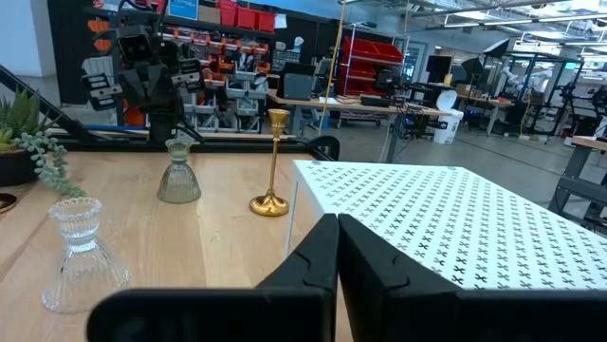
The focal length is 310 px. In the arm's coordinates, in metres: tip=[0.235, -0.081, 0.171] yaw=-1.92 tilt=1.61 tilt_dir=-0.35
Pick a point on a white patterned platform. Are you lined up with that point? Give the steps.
White patterned platform: pixel (491, 241)
Spot straight below the gripper: below the image
Error right in the image ≈ 0.128 m
Error up in the image ≈ 0.090 m
Image right, in the arm's axes = (cos(yaw), sin(yaw)) = (cos(-1.92), sin(-1.92)) = (-0.342, -0.940)
Image up, in the arm's axes = (-sin(yaw), cos(yaw)) = (0.940, -0.342)
Move = error right · image right + error up · image up = 0.128 · (-0.342, -0.940) + 0.090 · (0.940, -0.342) = (0.041, -0.151) m
New position = tip + move = (0.235, -0.081) + (0.041, -0.151) = (0.276, -0.232) m
Distance to move = √(0.041² + (-0.151)²) = 0.156 m
Lined up (within 0.02 m)? 0.156 ≥ 0.02, so no
